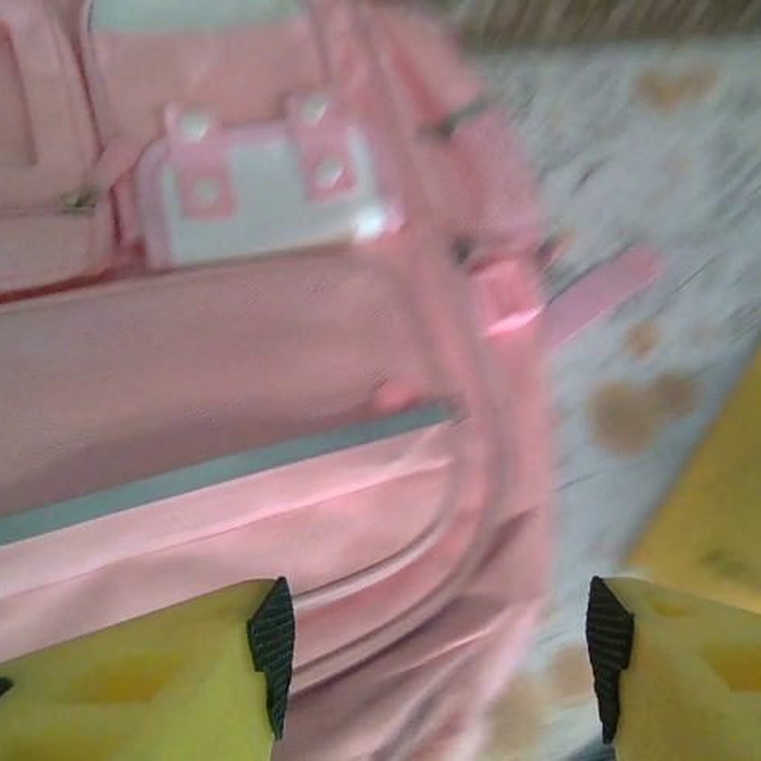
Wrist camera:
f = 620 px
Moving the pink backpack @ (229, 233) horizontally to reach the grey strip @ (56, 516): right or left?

left

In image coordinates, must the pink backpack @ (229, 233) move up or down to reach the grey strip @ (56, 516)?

down

